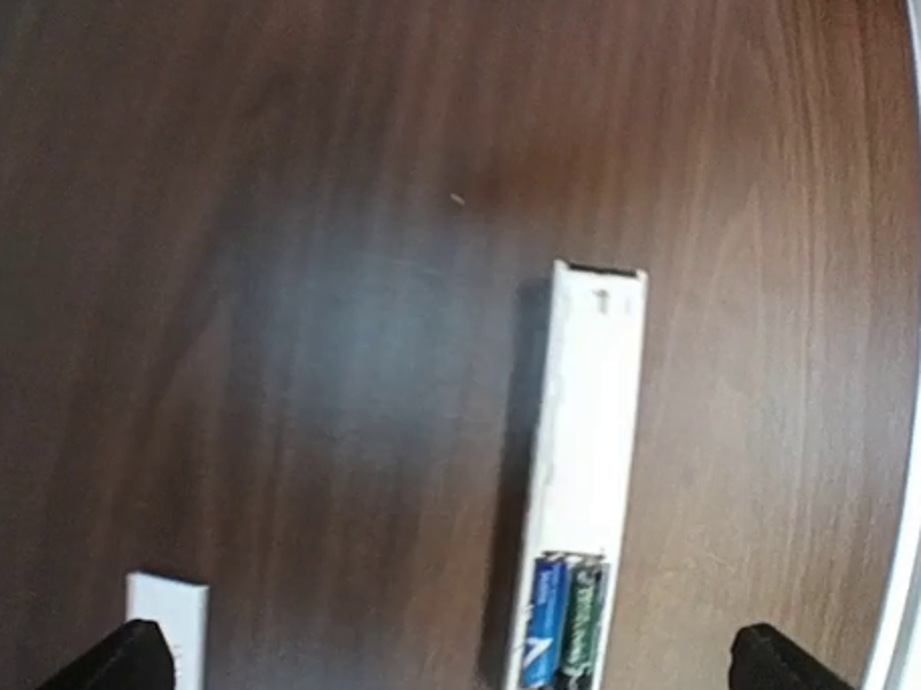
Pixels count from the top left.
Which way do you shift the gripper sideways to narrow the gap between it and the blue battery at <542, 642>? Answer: right
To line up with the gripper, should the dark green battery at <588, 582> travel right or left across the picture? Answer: left
